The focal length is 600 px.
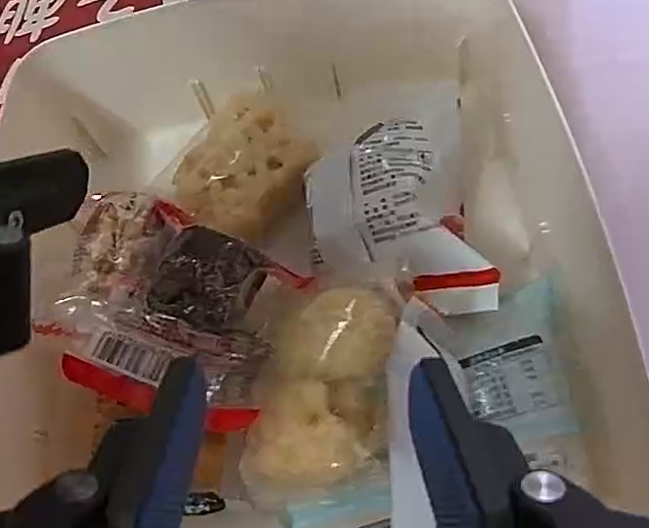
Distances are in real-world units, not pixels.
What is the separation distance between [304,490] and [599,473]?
0.10 meters

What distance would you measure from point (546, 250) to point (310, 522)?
0.14m

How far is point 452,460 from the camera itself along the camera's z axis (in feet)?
0.30

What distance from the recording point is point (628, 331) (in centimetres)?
16.6

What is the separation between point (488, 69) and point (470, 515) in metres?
0.24

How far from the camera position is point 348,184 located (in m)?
0.23

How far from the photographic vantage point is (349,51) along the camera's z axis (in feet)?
0.96

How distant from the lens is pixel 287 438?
0.652ft

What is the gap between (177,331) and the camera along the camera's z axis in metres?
0.22

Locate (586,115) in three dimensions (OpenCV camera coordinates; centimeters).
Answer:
(14.7, -8.0, 30.0)

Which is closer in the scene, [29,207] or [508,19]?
[29,207]

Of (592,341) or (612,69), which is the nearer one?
(592,341)

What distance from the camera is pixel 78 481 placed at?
0.261 ft

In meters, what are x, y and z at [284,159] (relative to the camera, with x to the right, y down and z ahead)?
(-0.019, -0.050, 0.280)

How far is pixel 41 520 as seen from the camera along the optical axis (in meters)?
0.07

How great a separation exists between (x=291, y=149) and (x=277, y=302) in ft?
0.29

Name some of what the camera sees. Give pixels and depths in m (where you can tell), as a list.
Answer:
- white bin (584, 172)
- dark snack (187, 287): 0.229 m

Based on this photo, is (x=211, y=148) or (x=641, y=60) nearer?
(x=211, y=148)
